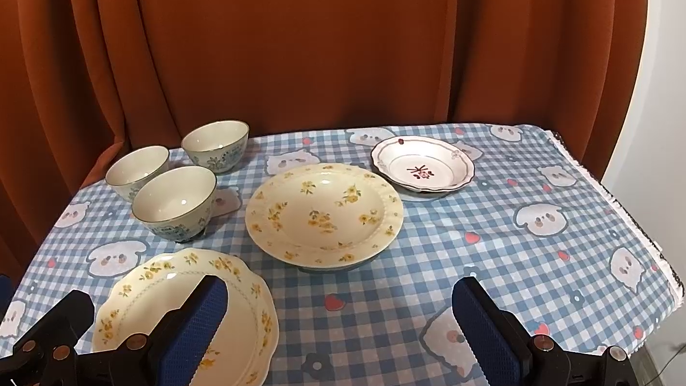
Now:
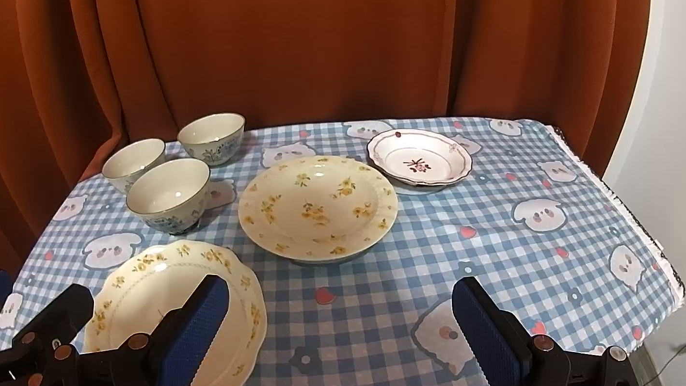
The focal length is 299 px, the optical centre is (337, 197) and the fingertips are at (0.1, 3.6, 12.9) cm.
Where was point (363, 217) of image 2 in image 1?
[370, 224]
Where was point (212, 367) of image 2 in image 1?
[223, 375]
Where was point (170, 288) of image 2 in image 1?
[172, 292]
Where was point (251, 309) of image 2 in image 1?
[262, 316]
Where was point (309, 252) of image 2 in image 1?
[317, 260]
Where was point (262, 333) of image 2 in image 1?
[274, 341]
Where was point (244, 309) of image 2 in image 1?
[255, 317]
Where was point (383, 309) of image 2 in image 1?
[392, 314]
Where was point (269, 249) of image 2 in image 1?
[278, 257]
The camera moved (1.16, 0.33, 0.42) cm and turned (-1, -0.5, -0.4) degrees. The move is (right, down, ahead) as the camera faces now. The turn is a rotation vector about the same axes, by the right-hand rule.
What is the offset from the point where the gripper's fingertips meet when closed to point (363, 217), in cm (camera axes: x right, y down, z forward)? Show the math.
Match in image 1: (370, 224)
Lens distortion: small
Corrected for the turn = (370, 224) rotated by (1, 0.5, 0.4) degrees = (372, 219)
Shift in x = 372 − 363 = 9 px, too small to triangulate
Depth ≈ 38.3 cm
Right of the camera = (x − centre x) × depth / focal length = (363 − 337) × 38.3 / 299 = 3.3 cm
Down from the camera = (y − centre y) × depth / focal length = (217 − 197) × 38.3 / 299 = 2.6 cm
Offset = (right, down, depth) − fingertips = (3.3, 2.6, 38.3) − (0.1, 3.6, 12.9) = (3.2, -1.0, 25.4) cm
Between the fingers? no
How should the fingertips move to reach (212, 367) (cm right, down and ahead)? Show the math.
Match in image 1: (223, 375)
Lens distortion: too large to triangulate
Depth ≈ 22.7 cm
Right of the camera ≈ -11.7 cm
Down from the camera ≈ 15.9 cm
Offset = (right, down, depth) − fingertips = (-11.7, 15.9, 22.7) − (0.1, 3.6, 12.9) = (-11.8, 12.3, 9.8) cm
Between the fingers? no
